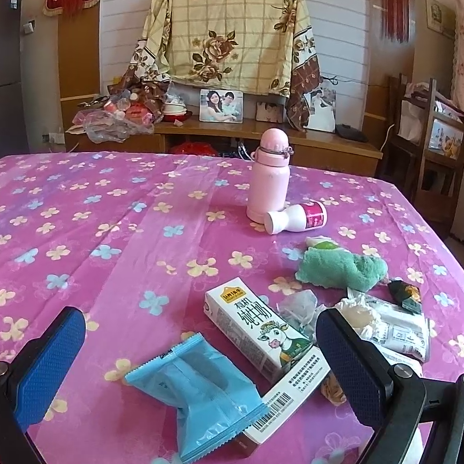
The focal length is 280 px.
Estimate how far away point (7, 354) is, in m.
0.244
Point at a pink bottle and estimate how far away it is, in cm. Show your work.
Location: (268, 179)
Endpoints: (251, 173), (289, 178)
Size in pixels = √((289 - 251)² + (178 - 173)²) = 38 px
Actual size ≈ 6.6 cm
Depth = focal length × actual size / size in pixels = 280 × 6.6 / 38 = 48.6 cm
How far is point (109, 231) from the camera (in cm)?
46.2
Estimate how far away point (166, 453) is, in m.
0.182
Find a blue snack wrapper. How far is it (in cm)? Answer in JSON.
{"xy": [216, 402], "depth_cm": 17.3}
